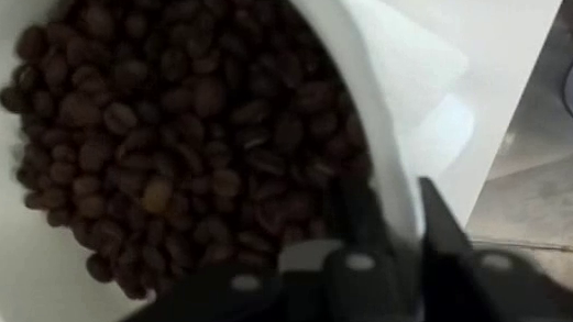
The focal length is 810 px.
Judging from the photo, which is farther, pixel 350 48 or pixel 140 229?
pixel 140 229

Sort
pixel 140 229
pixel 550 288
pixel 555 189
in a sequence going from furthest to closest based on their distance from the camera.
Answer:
1. pixel 555 189
2. pixel 140 229
3. pixel 550 288

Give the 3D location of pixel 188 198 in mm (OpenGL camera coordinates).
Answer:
(-24, -9, -200)

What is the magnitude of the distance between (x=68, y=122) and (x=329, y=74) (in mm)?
71

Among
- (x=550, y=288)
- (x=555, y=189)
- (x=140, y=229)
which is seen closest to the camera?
(x=550, y=288)

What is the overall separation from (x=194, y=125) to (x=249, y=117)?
0.047 feet

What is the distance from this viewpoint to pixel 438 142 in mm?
374

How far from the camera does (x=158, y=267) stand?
208 mm

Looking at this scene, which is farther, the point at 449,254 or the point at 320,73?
the point at 320,73

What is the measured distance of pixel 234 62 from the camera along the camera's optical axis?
190 mm

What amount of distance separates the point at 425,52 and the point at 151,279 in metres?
0.161

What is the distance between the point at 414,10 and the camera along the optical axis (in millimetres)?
351

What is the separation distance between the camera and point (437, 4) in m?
0.352

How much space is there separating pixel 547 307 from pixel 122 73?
0.121 metres

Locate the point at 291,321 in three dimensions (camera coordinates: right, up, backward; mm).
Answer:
(1, -24, -122)

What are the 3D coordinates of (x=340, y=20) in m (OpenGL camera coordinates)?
(0.009, 0.025, -0.145)

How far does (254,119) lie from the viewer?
18.9cm

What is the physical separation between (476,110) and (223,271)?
0.929 ft

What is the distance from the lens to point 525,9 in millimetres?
362

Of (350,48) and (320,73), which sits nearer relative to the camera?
(350,48)

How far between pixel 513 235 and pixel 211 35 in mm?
527

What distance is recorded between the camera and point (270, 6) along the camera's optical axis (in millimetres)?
186

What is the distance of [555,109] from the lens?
2.002ft
